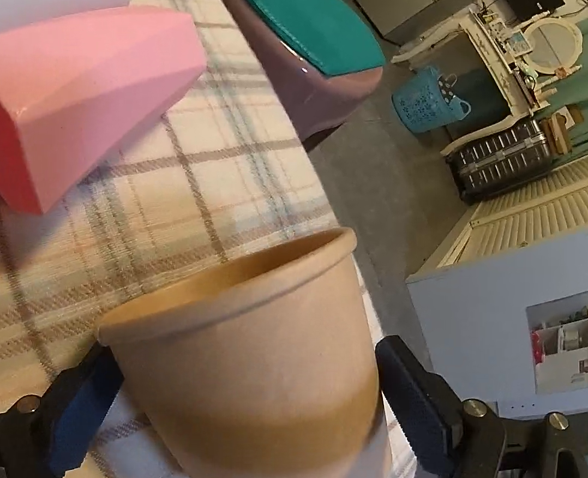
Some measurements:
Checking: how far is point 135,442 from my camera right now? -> 104 mm
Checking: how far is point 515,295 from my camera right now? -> 947 mm
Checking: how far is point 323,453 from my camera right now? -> 76 mm
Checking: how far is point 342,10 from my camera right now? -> 496 mm
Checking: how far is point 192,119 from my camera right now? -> 166 mm
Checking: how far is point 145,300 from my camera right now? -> 122 mm
